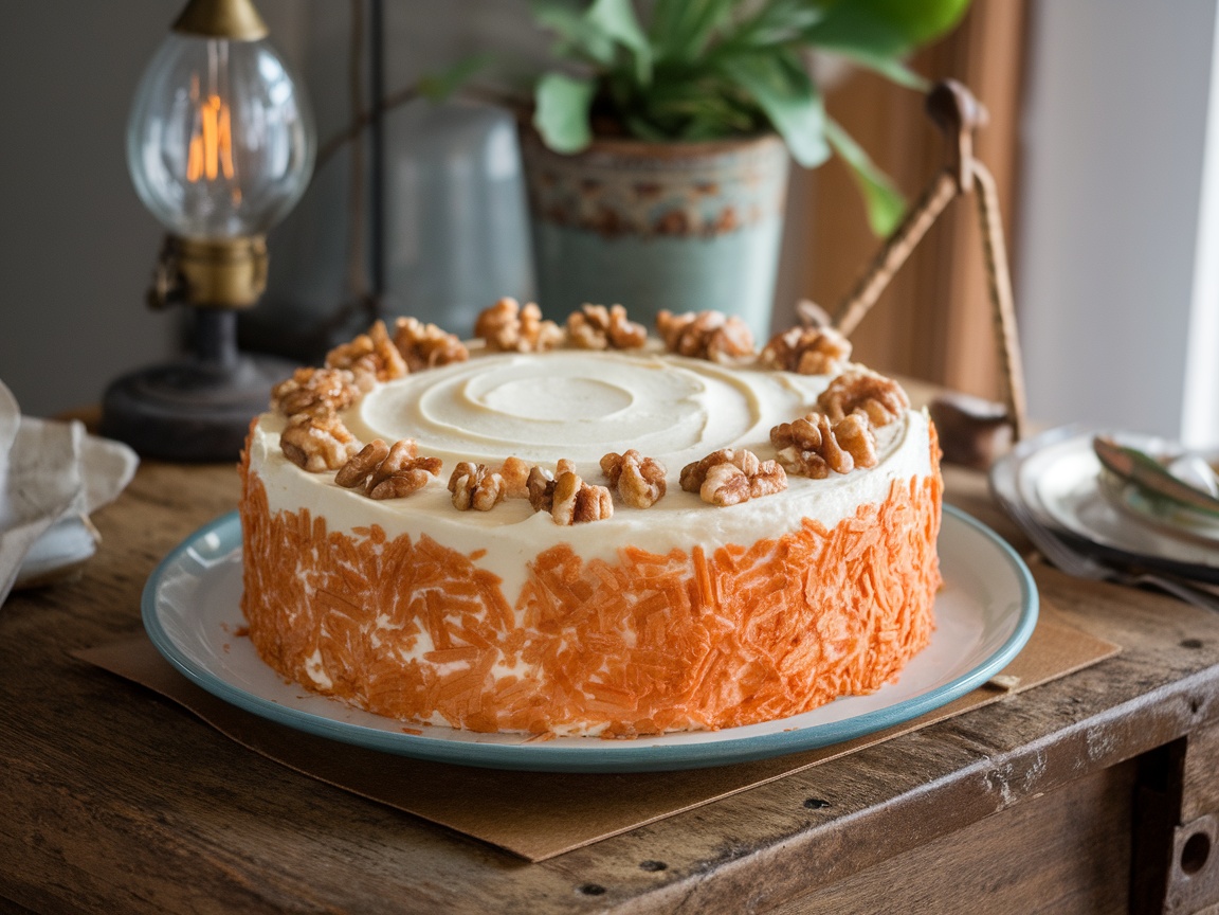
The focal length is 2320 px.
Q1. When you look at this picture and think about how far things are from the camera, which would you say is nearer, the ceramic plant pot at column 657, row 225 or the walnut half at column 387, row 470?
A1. the walnut half

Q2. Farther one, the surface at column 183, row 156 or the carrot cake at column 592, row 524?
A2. the surface at column 183, row 156

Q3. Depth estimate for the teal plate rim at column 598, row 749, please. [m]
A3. 0.710 metres

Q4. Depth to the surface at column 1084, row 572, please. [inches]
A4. 36.4 inches

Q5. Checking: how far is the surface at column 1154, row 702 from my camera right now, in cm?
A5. 81.0 centimetres

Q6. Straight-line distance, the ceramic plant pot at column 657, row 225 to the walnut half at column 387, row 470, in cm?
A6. 57.8 centimetres

